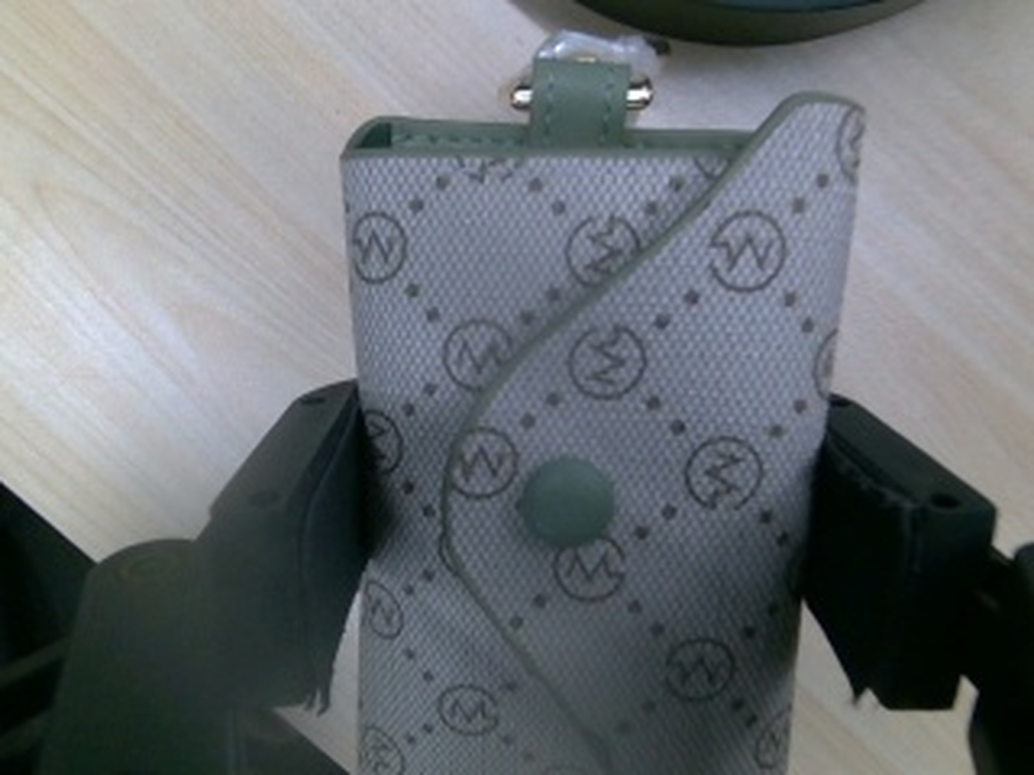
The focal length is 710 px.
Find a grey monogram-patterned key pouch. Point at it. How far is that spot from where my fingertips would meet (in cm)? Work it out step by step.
Where the fingertips would meet: at (558, 427), depth ≈ 11.2 cm
Grey monogram-patterned key pouch: at (596, 263), depth ≈ 7.2 cm
Forward = object depth - fingertip depth = 7.2 - 11.2 = -4.0 cm
Right of the fingertips ≈ 0.1 cm
Down from the fingertips ≈ -1.9 cm
Distance = sqrt(forward^2 + right^2 + down^2) = sqrt((-4.0)^2 + 0.1^2 + (-1.9)^2) = 4.4 cm
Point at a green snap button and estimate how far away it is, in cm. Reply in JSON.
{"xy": [567, 492], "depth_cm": 7.4}
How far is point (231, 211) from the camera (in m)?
0.16
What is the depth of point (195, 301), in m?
0.17
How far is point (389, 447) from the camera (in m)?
0.08
